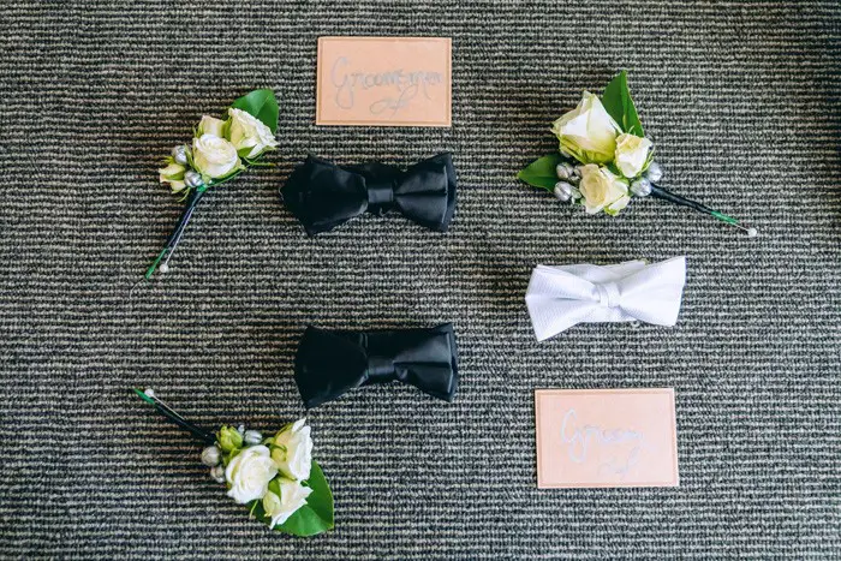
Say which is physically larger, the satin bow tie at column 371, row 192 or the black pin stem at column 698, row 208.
The satin bow tie.
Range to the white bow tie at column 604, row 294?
58.6cm.
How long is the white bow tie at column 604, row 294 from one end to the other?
10.1cm.
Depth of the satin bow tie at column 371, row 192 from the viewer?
59.6cm.
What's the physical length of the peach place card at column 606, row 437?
9.2cm.
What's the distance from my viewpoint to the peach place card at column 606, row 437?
60.4cm.
